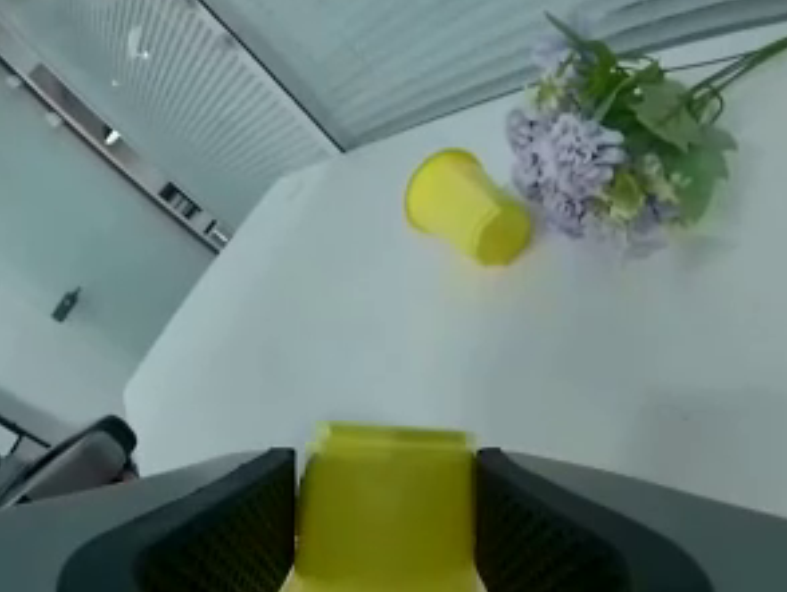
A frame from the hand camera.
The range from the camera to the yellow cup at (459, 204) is 28 centimetres.
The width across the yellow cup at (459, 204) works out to 5 centimetres.
